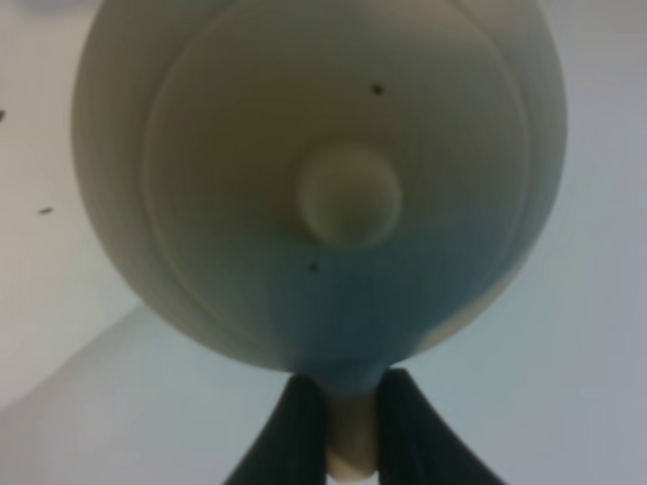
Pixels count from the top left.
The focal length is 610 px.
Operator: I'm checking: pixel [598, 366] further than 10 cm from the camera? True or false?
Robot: true
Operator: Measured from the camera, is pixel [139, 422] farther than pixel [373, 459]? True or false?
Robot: true
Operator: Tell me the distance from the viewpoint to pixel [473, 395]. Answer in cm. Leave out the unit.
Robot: 36.7
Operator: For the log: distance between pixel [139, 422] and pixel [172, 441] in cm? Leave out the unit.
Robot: 2.4
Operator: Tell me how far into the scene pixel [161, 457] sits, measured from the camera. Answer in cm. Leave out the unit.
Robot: 39.2
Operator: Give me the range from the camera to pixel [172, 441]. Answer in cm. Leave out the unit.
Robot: 39.1
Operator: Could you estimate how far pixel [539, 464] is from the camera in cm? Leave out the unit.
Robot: 37.4
